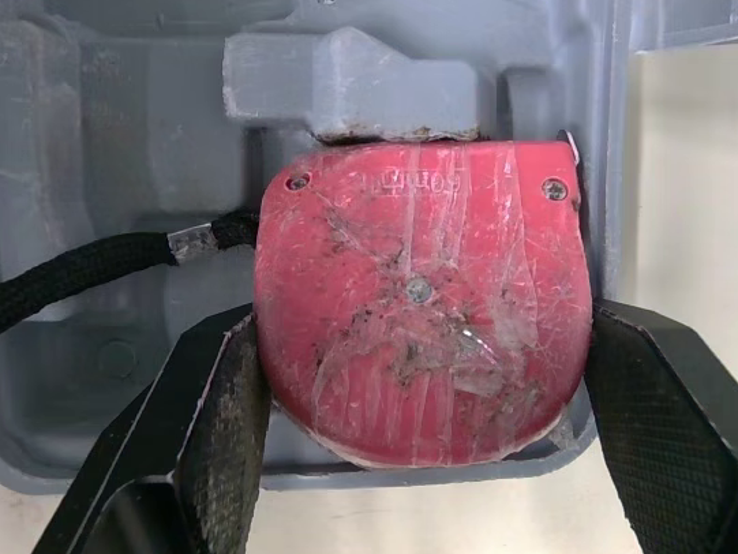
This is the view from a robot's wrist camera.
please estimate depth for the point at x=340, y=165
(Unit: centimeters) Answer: 9.6 centimeters
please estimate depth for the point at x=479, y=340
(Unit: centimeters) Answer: 8.6 centimeters
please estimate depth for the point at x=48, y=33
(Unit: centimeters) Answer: 9.8 centimeters
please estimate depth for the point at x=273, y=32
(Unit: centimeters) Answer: 10.0 centimeters
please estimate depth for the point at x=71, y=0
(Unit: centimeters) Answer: 9.8 centimeters
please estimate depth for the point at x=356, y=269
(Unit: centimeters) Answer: 8.9 centimeters
